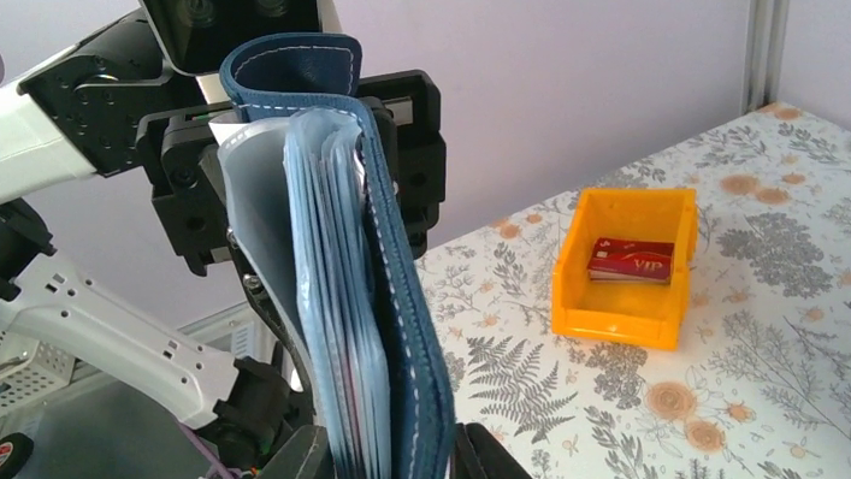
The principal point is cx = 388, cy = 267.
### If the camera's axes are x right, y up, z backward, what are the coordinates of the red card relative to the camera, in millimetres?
[282, 6, -587]

